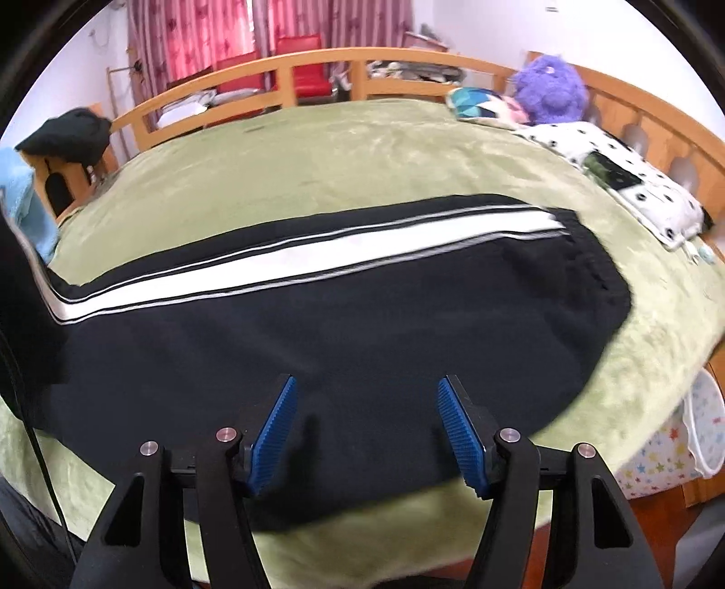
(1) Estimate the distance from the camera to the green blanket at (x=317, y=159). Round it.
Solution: 19 in
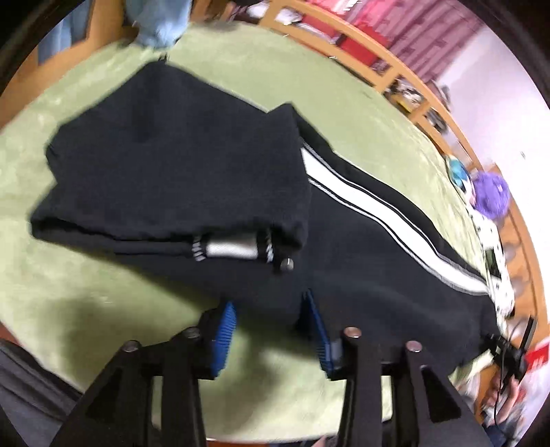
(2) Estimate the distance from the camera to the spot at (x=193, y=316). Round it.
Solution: 5 in
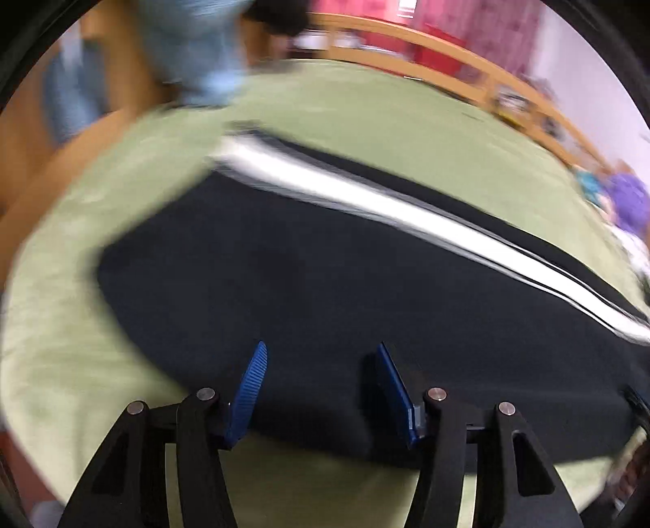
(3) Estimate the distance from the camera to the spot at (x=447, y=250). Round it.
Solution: 7 in
